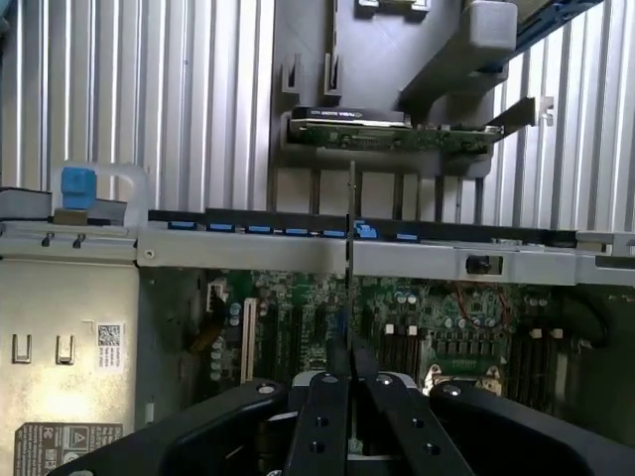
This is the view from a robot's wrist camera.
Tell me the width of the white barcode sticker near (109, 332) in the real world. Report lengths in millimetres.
12 millimetres
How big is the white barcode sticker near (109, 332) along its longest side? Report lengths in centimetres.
2.4 centimetres
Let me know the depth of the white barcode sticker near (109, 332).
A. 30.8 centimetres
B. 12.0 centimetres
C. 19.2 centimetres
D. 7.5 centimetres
C
